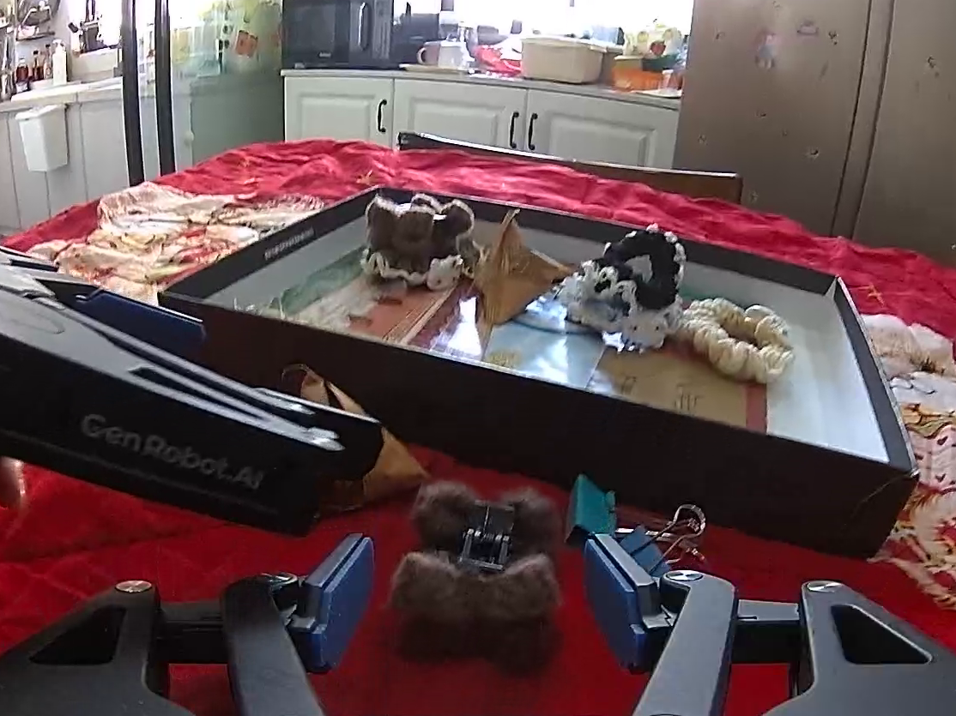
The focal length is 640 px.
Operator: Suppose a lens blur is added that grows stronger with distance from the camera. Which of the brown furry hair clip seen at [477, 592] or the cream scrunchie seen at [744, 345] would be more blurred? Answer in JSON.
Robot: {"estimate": "the cream scrunchie"}
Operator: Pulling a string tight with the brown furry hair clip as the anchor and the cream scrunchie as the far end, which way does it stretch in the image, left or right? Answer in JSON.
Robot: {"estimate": "right"}
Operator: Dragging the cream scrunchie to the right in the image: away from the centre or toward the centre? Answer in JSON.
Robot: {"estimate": "away from the centre"}
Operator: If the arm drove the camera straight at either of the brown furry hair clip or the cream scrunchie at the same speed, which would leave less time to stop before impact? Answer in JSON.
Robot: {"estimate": "the brown furry hair clip"}
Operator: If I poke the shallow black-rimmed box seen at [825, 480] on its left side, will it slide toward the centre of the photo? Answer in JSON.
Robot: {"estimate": "no"}
